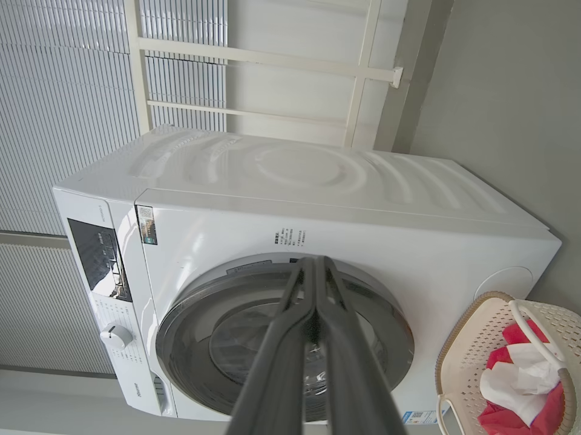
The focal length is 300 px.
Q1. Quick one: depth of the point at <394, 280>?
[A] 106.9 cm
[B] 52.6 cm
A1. [B] 52.6 cm

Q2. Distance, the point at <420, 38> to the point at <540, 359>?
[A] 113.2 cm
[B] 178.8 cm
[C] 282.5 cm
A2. [A] 113.2 cm

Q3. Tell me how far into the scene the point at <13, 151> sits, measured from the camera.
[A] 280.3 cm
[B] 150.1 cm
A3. [B] 150.1 cm

